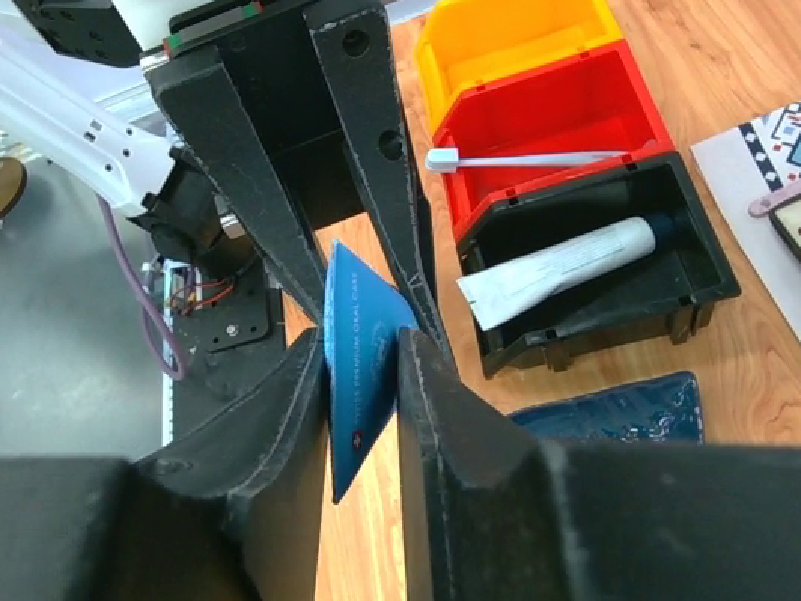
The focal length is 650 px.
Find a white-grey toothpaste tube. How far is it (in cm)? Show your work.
Location: (517, 283)
Endpoints: (470, 305), (672, 233)
Apparent span = √((672 - 470)² + (305 - 233)²) = 214 px
Real span ≈ 16.8 cm
Depth = focal length · real span / apparent span = 650 · 16.8 / 214 = 51.0 cm
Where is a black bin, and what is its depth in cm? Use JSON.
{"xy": [566, 330], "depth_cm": 44.3}
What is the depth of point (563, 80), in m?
0.554
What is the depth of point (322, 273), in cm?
20.3
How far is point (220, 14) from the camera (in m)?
0.183
